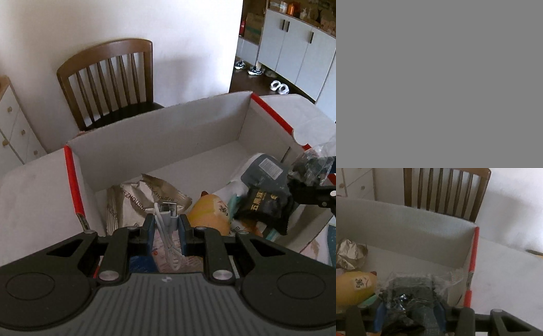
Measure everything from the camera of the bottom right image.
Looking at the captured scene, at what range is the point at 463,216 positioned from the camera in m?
1.05

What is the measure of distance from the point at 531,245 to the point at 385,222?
1.14 m

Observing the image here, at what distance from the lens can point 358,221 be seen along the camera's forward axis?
307 mm

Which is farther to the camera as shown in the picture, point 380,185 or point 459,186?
point 380,185

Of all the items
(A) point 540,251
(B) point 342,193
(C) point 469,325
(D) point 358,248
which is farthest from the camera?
(A) point 540,251

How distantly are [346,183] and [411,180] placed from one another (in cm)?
33.3

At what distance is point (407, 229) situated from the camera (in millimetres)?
300

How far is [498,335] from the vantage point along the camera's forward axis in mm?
70

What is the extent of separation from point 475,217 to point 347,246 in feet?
2.78

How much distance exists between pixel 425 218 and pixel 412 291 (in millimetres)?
173

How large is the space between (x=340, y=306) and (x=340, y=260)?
0.281ft

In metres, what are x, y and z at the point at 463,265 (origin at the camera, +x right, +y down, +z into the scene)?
(0.045, 0.024, 0.328)

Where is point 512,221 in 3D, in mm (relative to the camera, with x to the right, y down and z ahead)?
(475, -194, 1067)

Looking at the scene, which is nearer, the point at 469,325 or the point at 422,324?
the point at 469,325

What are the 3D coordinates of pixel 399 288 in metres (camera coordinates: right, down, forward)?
(-0.029, 0.027, 0.126)

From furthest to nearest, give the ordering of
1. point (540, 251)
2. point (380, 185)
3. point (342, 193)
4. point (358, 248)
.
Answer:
point (540, 251), point (380, 185), point (342, 193), point (358, 248)

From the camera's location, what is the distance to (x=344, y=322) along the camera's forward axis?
0.08m

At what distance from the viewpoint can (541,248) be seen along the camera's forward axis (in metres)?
1.15

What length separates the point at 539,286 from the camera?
0.34 metres

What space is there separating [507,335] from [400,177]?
1.09 meters

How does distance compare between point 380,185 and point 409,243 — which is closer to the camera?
point 409,243

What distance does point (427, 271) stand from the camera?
32.8 centimetres

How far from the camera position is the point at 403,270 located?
0.32 metres
